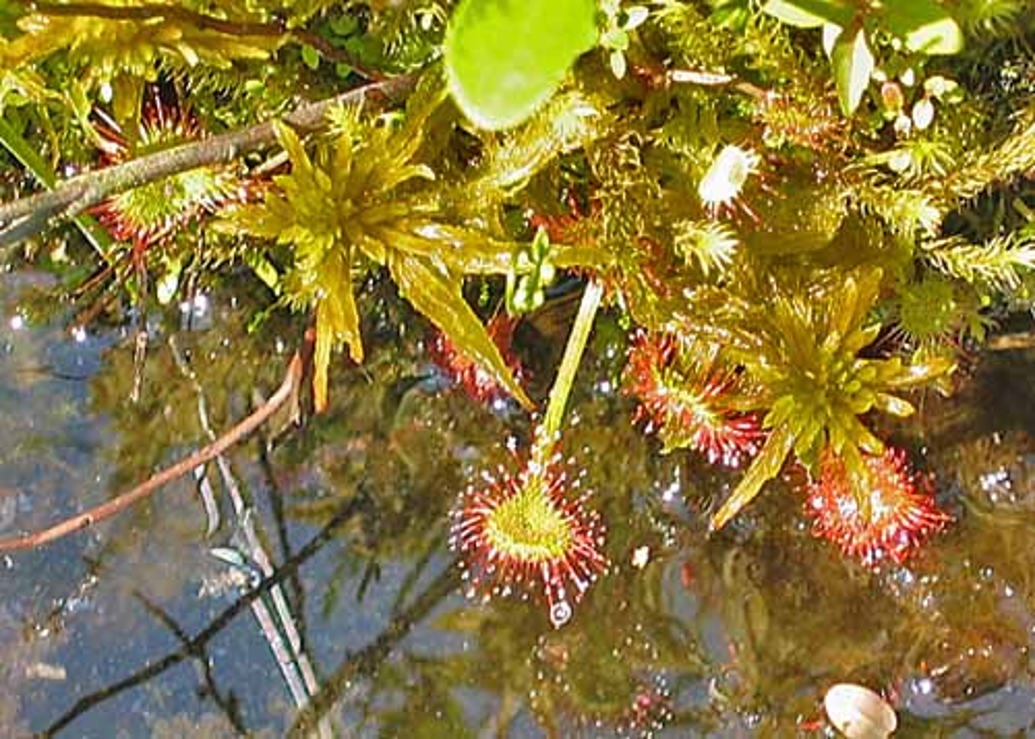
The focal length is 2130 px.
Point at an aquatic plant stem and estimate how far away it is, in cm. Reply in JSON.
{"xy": [568, 371], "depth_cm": 17.0}
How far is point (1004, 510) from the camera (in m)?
0.183
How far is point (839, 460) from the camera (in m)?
0.172
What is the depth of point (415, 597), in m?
0.185
